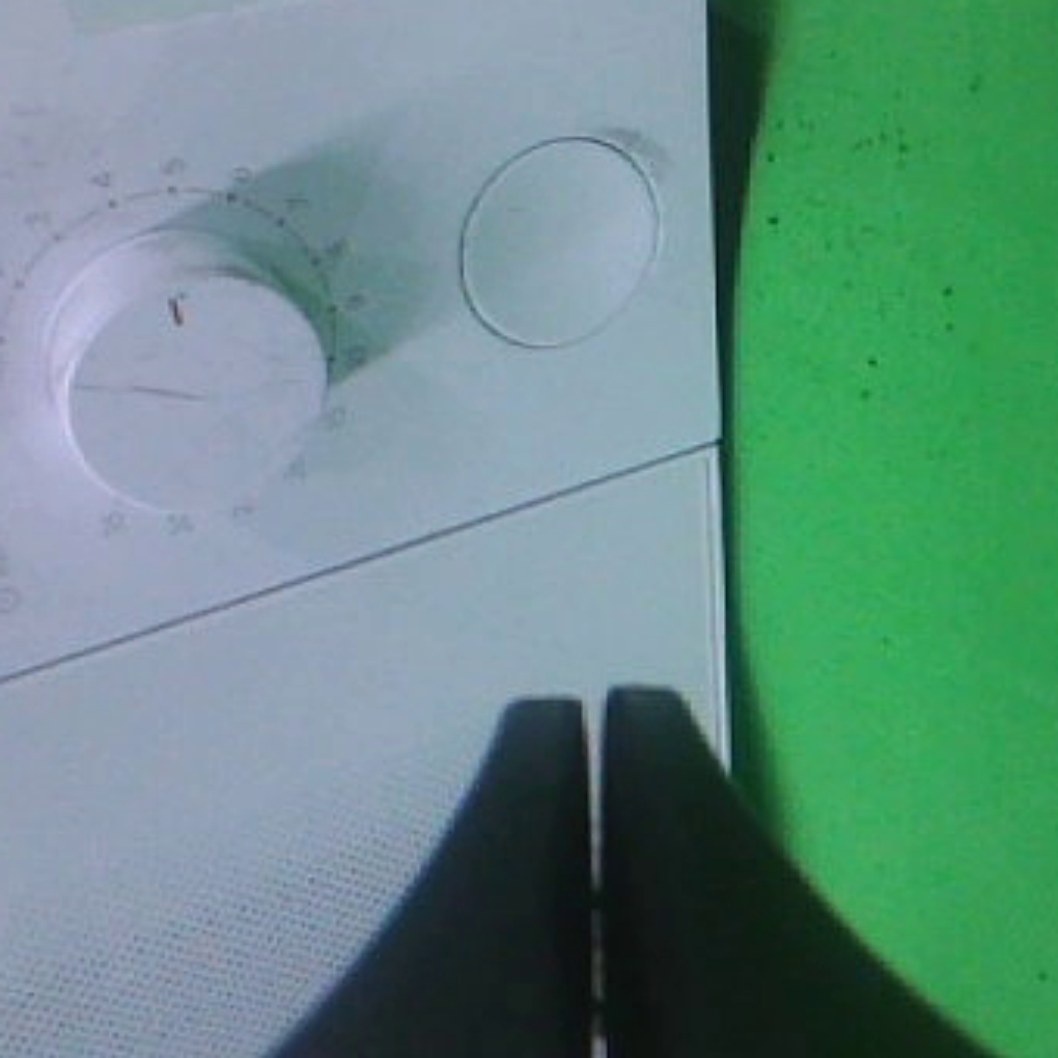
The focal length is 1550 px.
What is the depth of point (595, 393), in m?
0.261
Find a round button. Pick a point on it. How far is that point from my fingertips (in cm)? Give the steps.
Where the fingertips would meet: at (560, 808), depth ≈ 12.0 cm
Round button: at (558, 238), depth ≈ 24.5 cm
Forward = object depth − fingertip depth = 24.5 − 12.0 = 12.5 cm
Right of the fingertips ≈ 0.0 cm
Down from the fingertips ≈ -5.7 cm
Distance = √(forward² + right² + down²) = √(12.5² + 0.0² + (-5.7)²) = 13.7 cm
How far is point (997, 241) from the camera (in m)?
0.220
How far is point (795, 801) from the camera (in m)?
0.306
